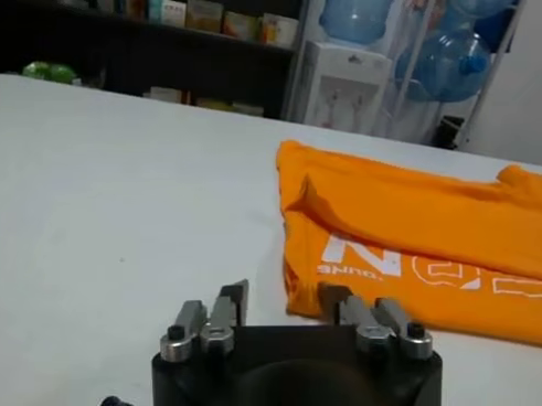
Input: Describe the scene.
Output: A gripper is positioned over a white table, close to a partly folded piece of orange fabric with printing on it. Behind the table are a dark shelf holding boxes, a white water dispenser and large blue water bottles on a rack.
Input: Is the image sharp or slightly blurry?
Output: Slightly blurry
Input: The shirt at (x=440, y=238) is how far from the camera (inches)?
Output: 13.2 inches
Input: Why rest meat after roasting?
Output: To help it keep its juices
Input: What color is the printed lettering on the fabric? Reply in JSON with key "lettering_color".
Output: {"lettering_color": "white"}
